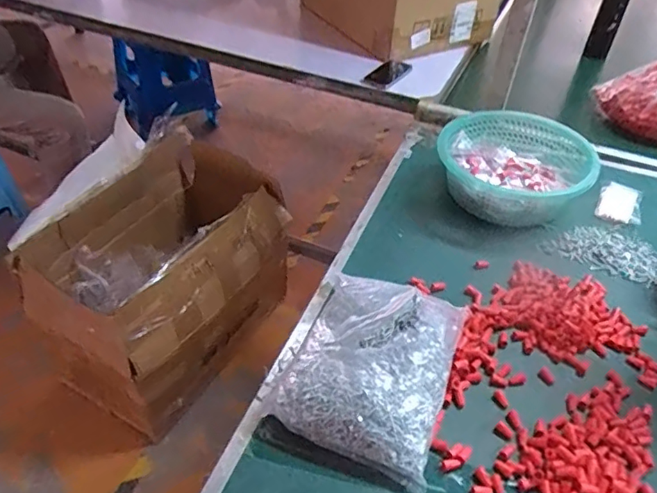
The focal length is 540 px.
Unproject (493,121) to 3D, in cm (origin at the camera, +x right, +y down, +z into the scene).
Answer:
(32.9, -24.9, 107.5)

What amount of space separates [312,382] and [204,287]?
71.4 centimetres

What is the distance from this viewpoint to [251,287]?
1.466m

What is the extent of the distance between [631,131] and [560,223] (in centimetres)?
47.5

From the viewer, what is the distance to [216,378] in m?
1.545

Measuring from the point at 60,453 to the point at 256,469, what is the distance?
3.413 ft

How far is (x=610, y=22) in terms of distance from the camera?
148.8cm

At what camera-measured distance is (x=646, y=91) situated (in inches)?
47.31

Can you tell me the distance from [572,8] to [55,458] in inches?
91.98

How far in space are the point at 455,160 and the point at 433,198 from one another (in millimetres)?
85

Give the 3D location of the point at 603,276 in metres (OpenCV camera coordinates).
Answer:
(0.449, 0.049, 0.879)

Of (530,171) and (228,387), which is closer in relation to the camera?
(530,171)

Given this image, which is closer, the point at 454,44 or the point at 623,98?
the point at 623,98

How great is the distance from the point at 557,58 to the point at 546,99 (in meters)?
0.162

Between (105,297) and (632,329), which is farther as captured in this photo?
(105,297)

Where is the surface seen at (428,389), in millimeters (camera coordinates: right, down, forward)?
(124, 177, 668)

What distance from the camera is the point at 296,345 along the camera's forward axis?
0.755 metres

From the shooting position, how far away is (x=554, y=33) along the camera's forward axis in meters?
2.157

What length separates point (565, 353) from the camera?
75.7 cm

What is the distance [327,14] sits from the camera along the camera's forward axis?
176.0 centimetres

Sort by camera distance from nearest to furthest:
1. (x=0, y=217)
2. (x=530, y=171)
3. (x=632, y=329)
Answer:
(x=632, y=329) < (x=530, y=171) < (x=0, y=217)

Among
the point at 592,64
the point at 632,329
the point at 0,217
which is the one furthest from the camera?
the point at 0,217

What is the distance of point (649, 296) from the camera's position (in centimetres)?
86.0
